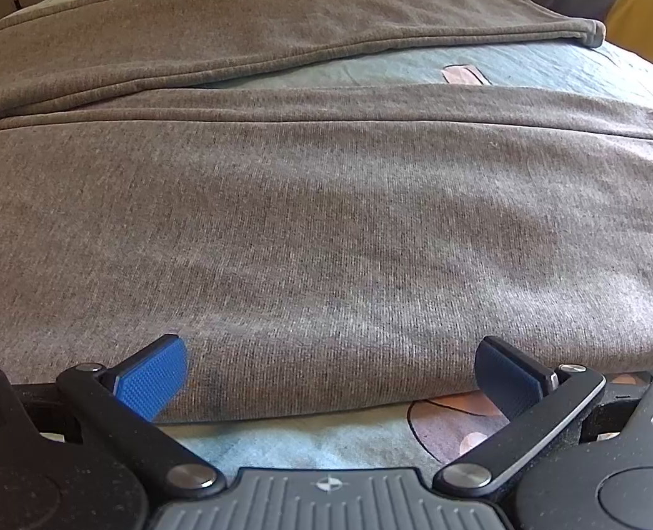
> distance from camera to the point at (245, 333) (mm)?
185 millimeters
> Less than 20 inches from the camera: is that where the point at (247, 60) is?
yep
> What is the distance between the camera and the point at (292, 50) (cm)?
32.4 centimeters
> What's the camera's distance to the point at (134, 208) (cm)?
23.7 centimeters
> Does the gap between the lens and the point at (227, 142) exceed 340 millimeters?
nope
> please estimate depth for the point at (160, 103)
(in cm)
29.8 centimeters
